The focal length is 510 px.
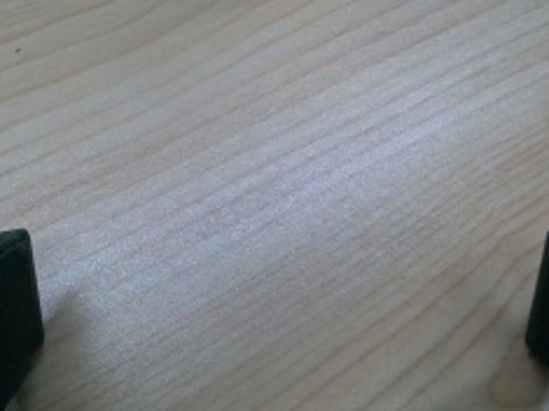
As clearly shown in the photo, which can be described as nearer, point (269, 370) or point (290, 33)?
point (269, 370)

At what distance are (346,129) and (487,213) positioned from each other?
35 millimetres

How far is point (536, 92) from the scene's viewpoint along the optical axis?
12.8 cm

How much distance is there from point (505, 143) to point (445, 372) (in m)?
0.06

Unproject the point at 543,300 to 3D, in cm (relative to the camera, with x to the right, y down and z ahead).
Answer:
(4.3, 1.5, 8.5)

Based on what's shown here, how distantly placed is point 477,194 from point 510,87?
0.03 meters

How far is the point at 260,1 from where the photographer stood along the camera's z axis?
5.34 inches

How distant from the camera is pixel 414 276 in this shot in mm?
104

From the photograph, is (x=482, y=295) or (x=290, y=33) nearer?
(x=482, y=295)

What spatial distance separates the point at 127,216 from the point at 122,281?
0.047 feet

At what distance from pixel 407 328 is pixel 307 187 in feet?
0.12

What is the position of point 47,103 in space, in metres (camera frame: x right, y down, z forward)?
(-0.053, -0.024, 0.115)

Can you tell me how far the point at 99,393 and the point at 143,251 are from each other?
0.03m

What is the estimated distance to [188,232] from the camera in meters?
0.10

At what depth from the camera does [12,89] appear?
11.6 centimetres

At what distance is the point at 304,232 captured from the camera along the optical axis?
4.17 inches

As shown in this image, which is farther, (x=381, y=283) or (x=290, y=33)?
(x=290, y=33)

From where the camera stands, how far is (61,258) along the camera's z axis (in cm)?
9.9

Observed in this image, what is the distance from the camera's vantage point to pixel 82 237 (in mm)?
101

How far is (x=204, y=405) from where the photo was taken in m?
0.09

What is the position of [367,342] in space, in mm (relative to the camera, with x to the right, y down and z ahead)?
(17, 26, 97)
